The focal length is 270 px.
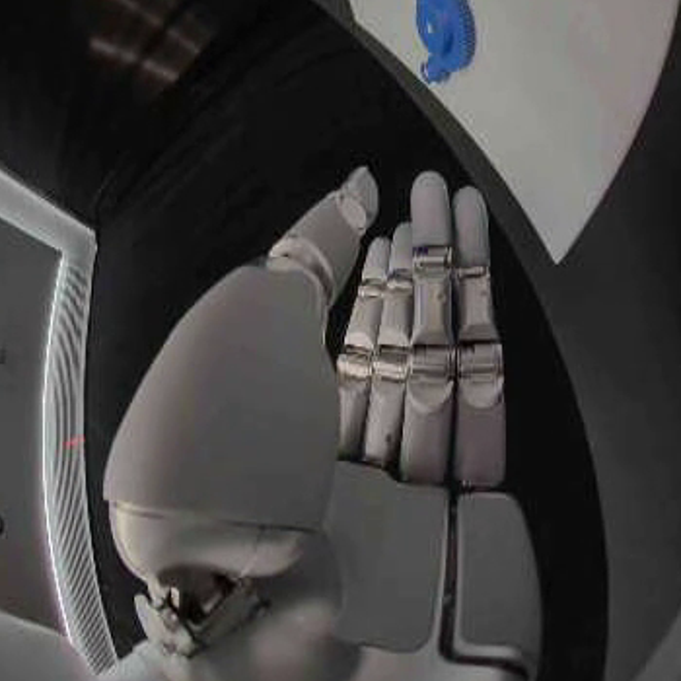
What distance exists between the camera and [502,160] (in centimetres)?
17.0

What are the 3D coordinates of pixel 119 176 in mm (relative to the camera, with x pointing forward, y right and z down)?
(1327, -1608, -949)

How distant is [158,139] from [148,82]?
0.376 m

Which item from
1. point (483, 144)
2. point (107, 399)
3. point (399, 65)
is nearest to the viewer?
point (483, 144)

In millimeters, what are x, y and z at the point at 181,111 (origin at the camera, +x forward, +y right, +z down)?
(1242, -1014, -1194)

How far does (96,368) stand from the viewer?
1210mm

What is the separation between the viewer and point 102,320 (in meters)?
1.275

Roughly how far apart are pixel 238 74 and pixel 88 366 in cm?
186.2

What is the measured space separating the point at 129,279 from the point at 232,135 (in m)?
0.937

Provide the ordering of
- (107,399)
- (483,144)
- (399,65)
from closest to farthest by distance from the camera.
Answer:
(483,144) < (399,65) < (107,399)

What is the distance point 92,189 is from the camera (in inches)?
49.53

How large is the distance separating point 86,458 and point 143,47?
202.0cm

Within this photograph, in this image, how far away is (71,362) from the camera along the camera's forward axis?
45.21 inches

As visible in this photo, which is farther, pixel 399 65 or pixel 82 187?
pixel 82 187

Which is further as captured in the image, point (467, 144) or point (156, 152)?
point (156, 152)

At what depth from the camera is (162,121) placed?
1.219 metres

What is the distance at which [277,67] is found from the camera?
3.803 feet

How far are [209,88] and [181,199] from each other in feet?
2.145

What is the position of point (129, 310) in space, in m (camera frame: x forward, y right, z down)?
(1.194, -1.205, -0.115)

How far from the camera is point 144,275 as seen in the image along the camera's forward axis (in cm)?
119.9

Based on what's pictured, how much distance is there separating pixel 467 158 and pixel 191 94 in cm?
178.5

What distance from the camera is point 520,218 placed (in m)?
0.195

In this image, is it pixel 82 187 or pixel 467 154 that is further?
pixel 82 187
